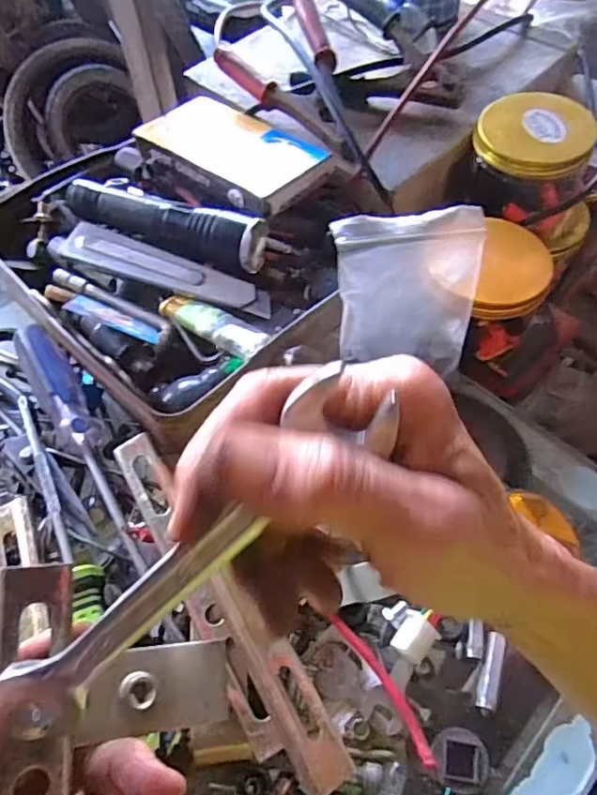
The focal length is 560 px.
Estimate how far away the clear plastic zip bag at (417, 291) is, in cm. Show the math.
Endpoints: (444, 208), (444, 377)
Real size ~ 10.4 cm
Size in pixels = 377 - 208 = 169 px
Distance from the camera = focal length * real size / size in pixels = 560 * 10.4 / 169 = 34.5 cm
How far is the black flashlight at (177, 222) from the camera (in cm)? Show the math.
Endpoints: (64, 196), (264, 252)
Real size ~ 14.1 cm
Size in pixels = sqrt((264 - 64)**2 + (252 - 196)**2) = 208 px
Distance from the camera = focal length * real size / size in pixels = 560 * 14.1 / 208 = 38.0 cm
